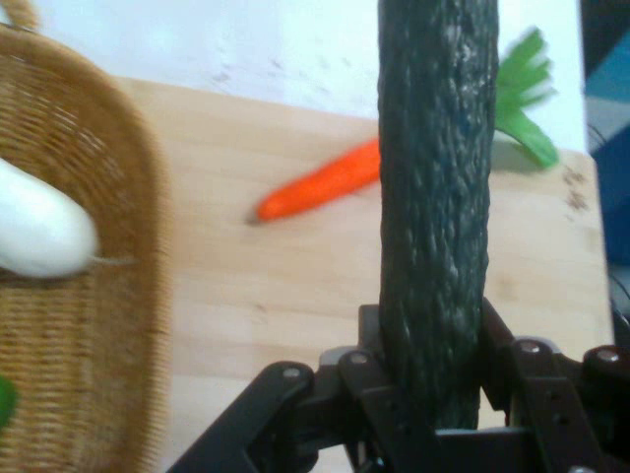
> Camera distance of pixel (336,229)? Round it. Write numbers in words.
Seventeen inches.
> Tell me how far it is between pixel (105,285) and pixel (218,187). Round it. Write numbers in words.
Four inches.
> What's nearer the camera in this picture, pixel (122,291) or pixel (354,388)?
Pixel (354,388).
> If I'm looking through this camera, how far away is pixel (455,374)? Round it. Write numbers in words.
Six inches.
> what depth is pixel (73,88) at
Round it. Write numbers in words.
Fifteen inches.
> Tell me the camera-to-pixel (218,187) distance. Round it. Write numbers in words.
Seventeen inches.
